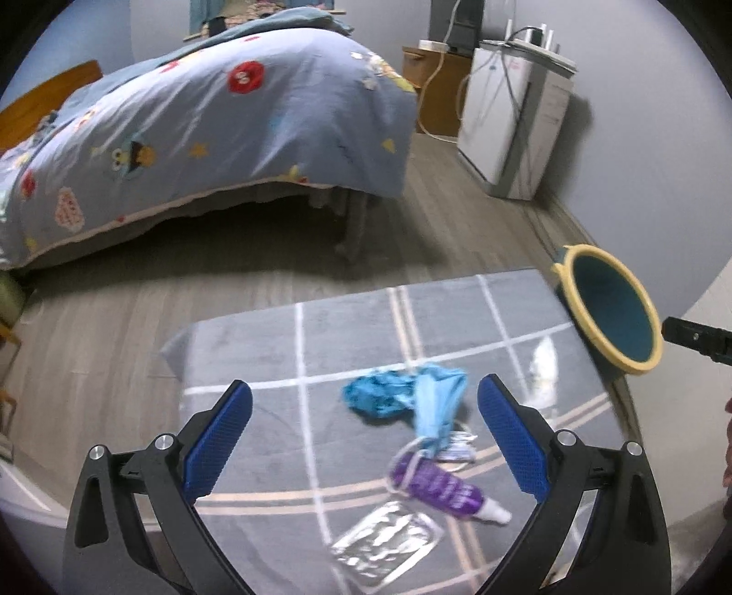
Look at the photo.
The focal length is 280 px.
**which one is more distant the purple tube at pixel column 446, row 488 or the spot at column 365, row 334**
the spot at column 365, row 334

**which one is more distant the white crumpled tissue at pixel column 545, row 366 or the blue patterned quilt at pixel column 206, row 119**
the blue patterned quilt

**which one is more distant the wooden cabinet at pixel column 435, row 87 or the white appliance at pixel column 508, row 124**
the wooden cabinet

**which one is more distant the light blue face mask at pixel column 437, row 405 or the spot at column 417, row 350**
the spot at column 417, row 350

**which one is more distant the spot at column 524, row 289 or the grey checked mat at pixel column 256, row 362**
the spot at column 524, row 289

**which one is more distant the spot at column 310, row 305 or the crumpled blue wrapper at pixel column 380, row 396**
the spot at column 310, row 305

